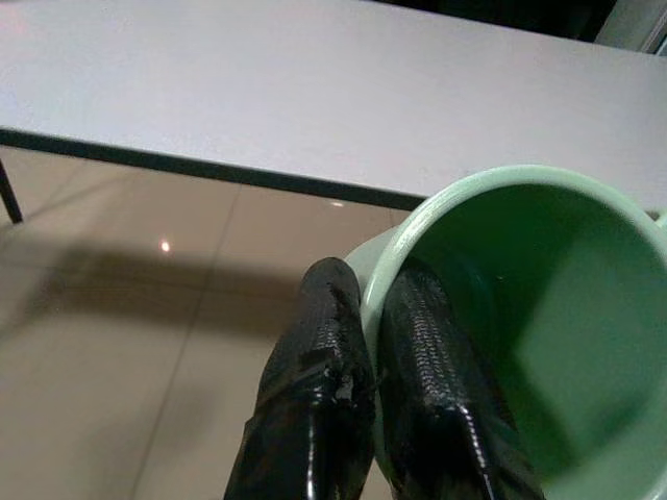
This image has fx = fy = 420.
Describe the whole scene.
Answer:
Two black, textured gripper fingers pinch the rim of a light green cup, with one finger inside it and one outside. Behind it is a white tabletop with a dark edge. Below is a shiny beige tiled floor with shadows and small light reflections.
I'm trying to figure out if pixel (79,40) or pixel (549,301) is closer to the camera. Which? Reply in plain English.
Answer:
Closer: pixel (549,301)
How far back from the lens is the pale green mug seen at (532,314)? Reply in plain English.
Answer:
Its depth is about 127 mm.
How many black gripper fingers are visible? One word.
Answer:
Two
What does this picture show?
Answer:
A black two-fingered gripper is holding a green cup by its rim near a white table.
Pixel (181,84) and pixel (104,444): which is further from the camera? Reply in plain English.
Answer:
Pixel (104,444).
